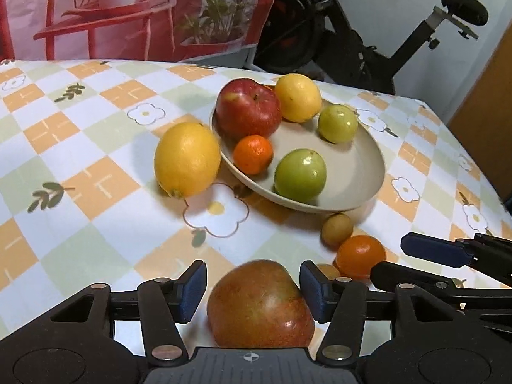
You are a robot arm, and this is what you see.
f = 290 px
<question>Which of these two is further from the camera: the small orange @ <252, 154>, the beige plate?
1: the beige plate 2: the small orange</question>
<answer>1</answer>
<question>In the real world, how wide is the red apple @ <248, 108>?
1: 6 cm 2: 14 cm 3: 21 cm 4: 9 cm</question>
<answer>1</answer>
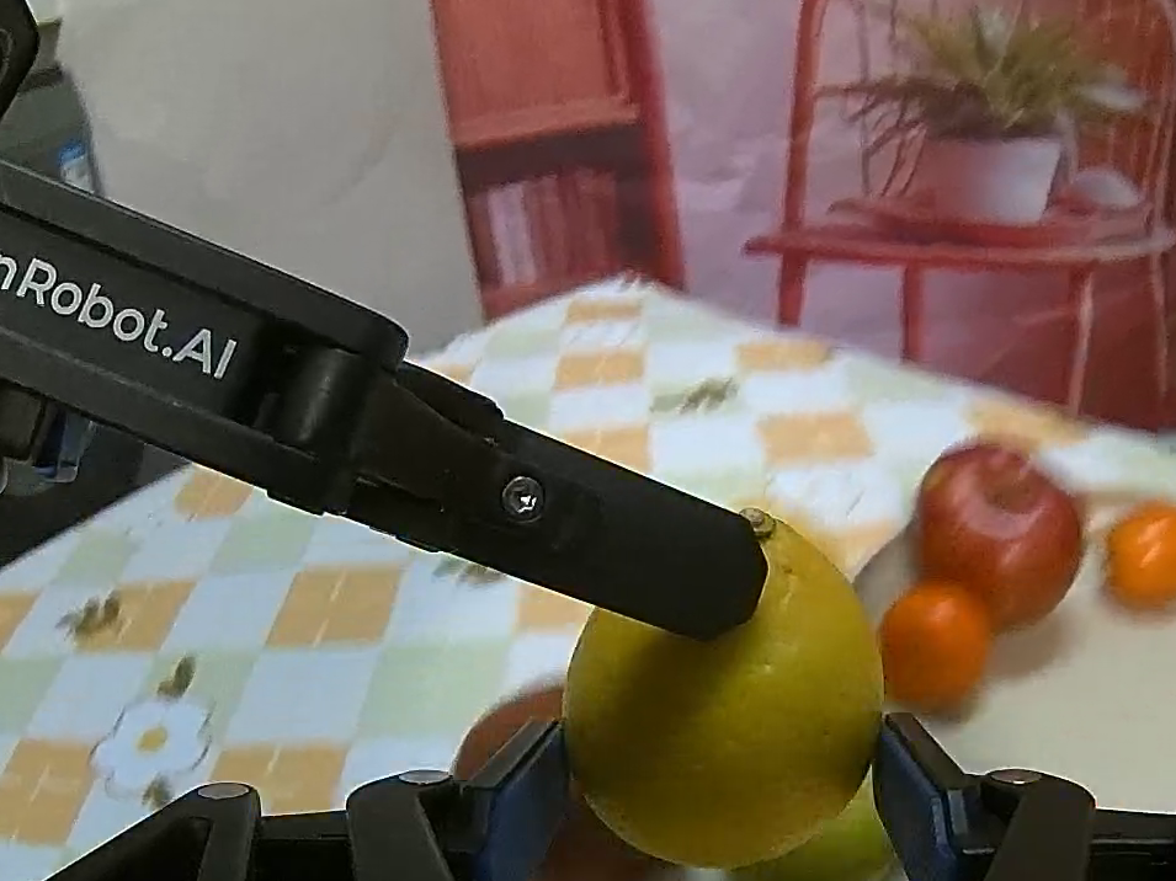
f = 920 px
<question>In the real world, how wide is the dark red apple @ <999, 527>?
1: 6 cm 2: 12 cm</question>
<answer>1</answer>
